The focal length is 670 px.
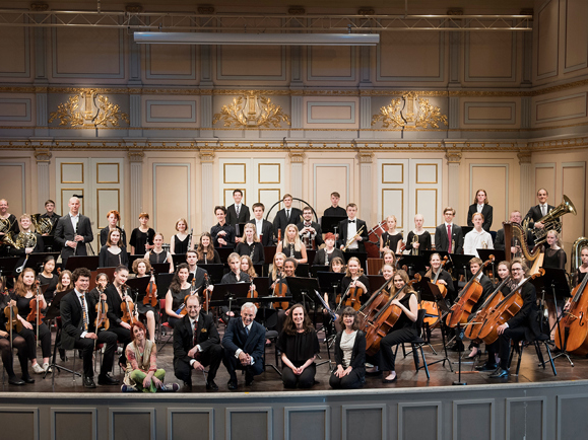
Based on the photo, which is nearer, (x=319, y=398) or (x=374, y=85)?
(x=319, y=398)

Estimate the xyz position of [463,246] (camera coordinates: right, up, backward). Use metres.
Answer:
(2.28, -0.36, -8.96)

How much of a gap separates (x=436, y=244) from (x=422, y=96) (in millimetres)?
3642

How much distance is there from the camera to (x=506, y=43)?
11.6 metres

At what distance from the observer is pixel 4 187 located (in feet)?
37.2

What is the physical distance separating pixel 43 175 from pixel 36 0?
2.93 m

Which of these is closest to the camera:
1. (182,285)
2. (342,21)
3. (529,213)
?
(182,285)

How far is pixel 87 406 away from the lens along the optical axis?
5.60m

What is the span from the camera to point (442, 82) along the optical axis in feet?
38.4

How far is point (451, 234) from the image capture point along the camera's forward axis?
906 cm

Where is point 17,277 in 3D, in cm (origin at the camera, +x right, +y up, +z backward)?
(-298, -62, -725)

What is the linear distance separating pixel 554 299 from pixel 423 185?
206 inches

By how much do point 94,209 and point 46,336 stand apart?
5.15 m

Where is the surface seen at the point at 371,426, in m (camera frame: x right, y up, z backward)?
(0.65, -1.75, -5.65)

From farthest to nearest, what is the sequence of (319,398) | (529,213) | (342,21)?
1. (342,21)
2. (529,213)
3. (319,398)

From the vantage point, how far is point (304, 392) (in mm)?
5620

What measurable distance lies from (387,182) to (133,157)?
442cm

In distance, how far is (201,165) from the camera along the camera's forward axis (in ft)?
38.0

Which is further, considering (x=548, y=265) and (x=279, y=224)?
(x=279, y=224)

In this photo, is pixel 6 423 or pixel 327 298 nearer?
pixel 6 423

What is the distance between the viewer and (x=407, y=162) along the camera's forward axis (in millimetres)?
11709

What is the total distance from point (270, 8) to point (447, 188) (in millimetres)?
4369

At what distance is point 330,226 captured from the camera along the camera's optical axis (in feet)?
31.9
